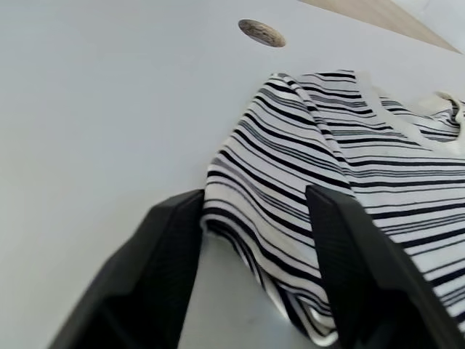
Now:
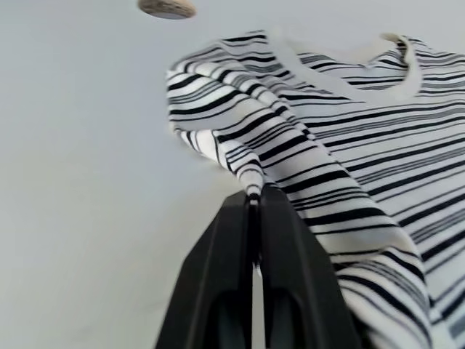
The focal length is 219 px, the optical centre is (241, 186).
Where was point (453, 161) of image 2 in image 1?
out of view
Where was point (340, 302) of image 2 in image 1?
on the gripper
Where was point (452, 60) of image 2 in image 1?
out of view
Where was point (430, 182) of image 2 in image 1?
out of view
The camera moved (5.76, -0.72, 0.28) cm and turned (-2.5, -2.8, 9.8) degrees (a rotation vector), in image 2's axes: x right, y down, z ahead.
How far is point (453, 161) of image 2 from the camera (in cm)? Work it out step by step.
In image 1: out of view, so can't triangulate
Depth by eye ≈ 16.3 cm
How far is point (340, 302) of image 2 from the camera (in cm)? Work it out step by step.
In image 1: it moves with the camera, so can't triangulate
Depth by eye ≈ 5.0 cm
